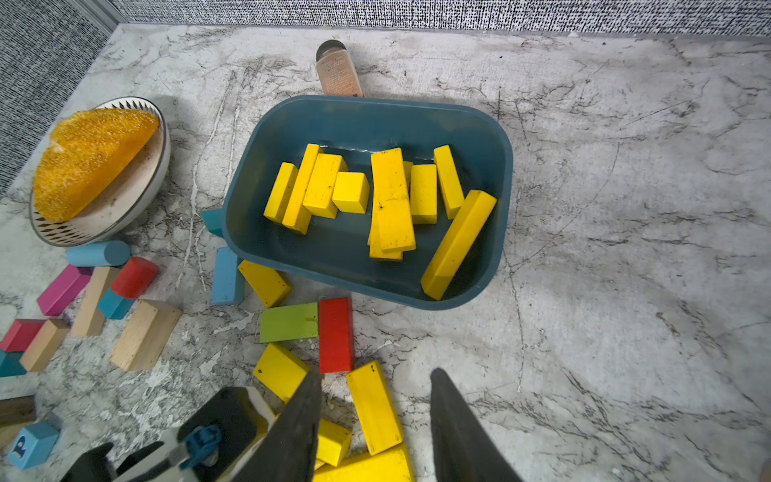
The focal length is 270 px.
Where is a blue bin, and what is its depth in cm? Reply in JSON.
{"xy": [354, 127], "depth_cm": 28.5}
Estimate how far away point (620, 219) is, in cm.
24.3
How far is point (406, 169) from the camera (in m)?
0.280
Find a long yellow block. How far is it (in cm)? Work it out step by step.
Pixel: (277, 205)
Endpoints: (272, 220), (290, 163)
Apparent span = √((290 − 272)² + (220 − 163)²) = 60 px
Real span ≈ 6.2 cm
Depth = focal length × real span / apparent span = 270 × 6.2 / 60 = 27.9 cm
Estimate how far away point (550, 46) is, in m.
0.313
